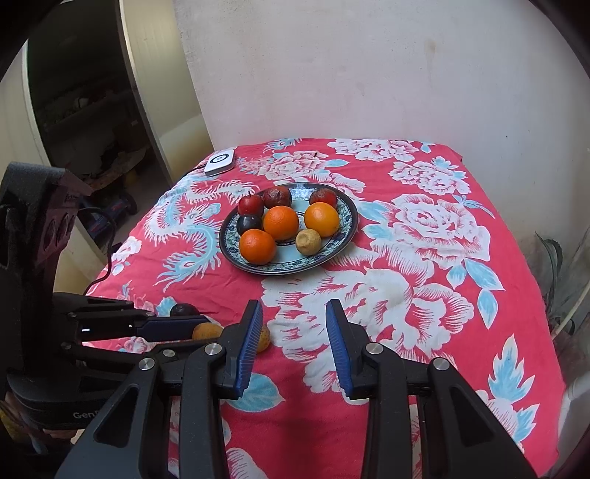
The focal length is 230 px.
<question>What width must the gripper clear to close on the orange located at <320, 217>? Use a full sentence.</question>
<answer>Width-wise, the orange located at <320, 217> comes in at 0.035 m.</answer>
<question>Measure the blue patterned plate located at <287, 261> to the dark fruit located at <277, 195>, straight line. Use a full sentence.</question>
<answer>A string stretched from the blue patterned plate located at <287, 261> to the dark fruit located at <277, 195> would measure 0.082 m.</answer>
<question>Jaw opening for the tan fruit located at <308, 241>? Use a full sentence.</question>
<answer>The tan fruit located at <308, 241> measures 0.022 m across.</answer>
